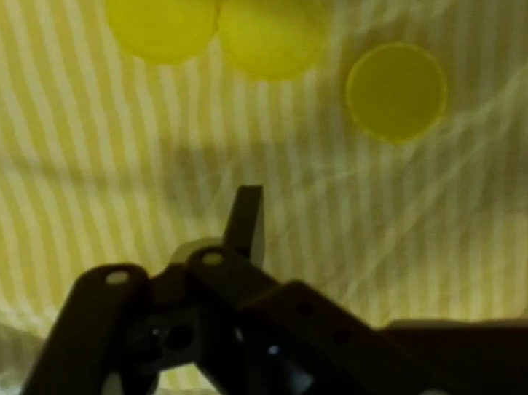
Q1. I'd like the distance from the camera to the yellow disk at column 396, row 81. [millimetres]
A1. ~168 mm

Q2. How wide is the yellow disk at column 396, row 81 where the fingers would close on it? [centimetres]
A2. ~3.2 cm

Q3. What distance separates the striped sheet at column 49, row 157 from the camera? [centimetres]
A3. ~17.5 cm

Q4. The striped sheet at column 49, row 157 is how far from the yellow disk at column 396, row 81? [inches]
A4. ~4.5 in

